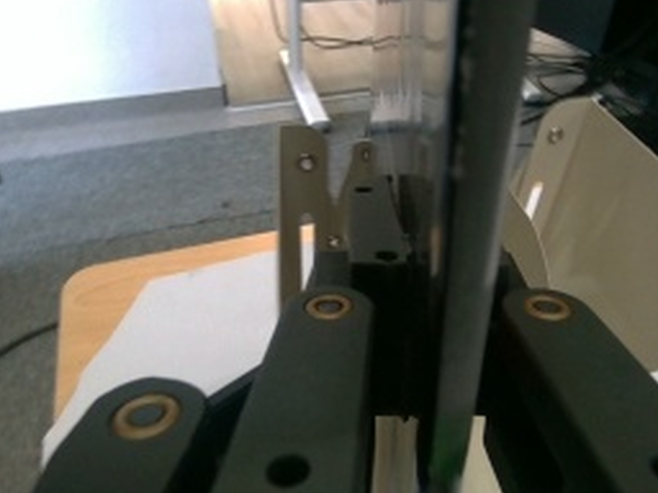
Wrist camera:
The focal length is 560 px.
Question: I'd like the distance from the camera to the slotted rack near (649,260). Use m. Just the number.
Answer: 0.251

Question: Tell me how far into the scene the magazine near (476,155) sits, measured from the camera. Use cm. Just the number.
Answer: 5.5

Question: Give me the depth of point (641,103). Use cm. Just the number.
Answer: 179.7

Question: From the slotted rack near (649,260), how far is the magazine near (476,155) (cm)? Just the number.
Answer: 24.0

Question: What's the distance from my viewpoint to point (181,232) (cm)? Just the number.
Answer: 141.4

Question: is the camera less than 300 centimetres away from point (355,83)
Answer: yes

